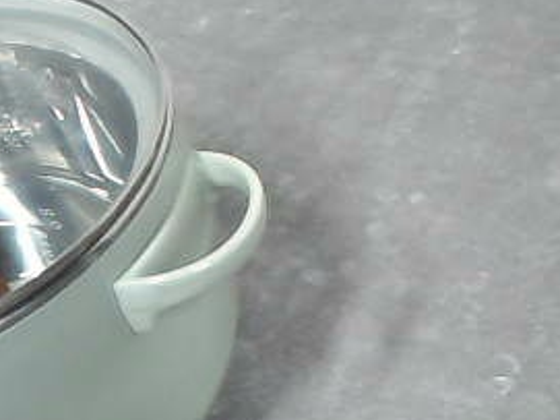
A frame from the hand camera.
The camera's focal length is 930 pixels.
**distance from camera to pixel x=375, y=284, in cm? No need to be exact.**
about 45 cm

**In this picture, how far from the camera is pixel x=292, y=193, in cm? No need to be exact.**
about 51 cm

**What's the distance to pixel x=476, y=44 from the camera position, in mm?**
about 595 mm

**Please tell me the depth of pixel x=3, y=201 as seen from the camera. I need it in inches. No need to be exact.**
about 18 in

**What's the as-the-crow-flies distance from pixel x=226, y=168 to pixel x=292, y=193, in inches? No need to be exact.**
about 7 in

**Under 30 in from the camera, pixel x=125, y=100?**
yes

